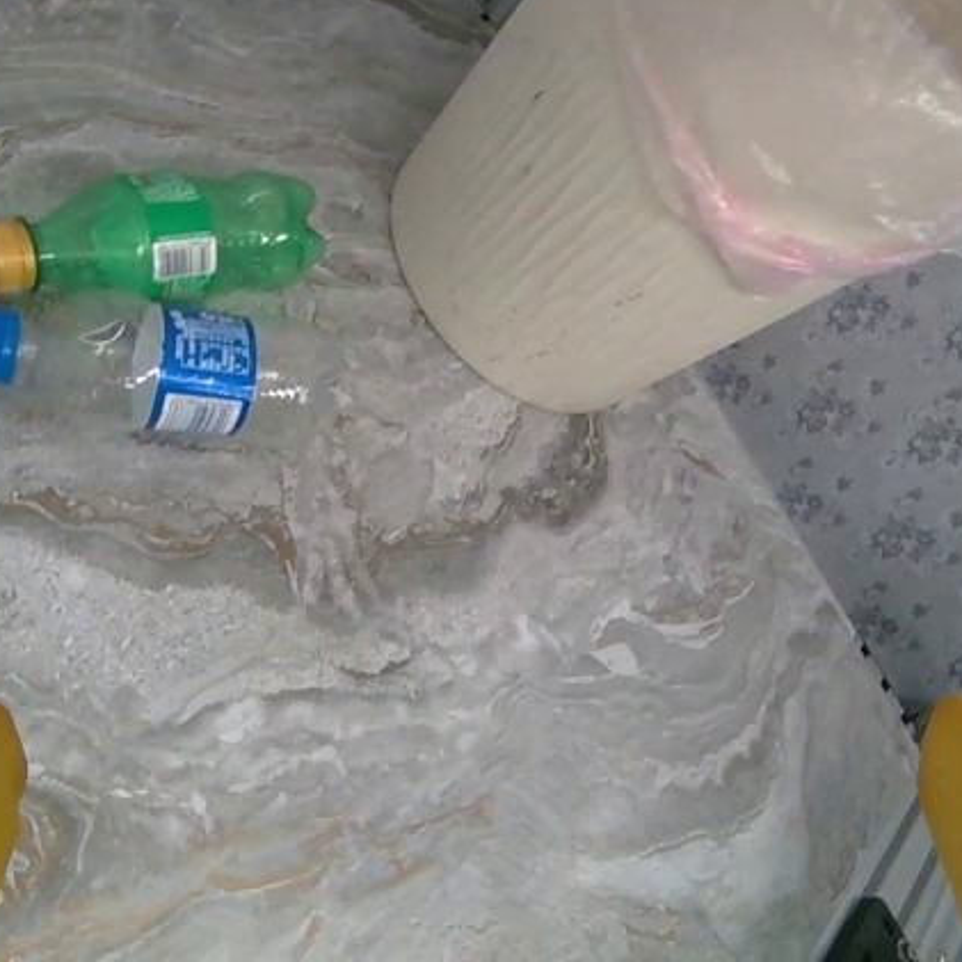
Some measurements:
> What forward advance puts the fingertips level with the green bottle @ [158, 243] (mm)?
319 millimeters
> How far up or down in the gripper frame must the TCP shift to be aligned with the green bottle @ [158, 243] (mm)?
30 millimeters down
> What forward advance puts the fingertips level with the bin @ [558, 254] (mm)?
388 millimeters
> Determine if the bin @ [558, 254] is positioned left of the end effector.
No
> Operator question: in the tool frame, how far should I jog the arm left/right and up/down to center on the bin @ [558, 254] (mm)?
48 millimeters right / 54 millimeters down
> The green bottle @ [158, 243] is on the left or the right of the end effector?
Left
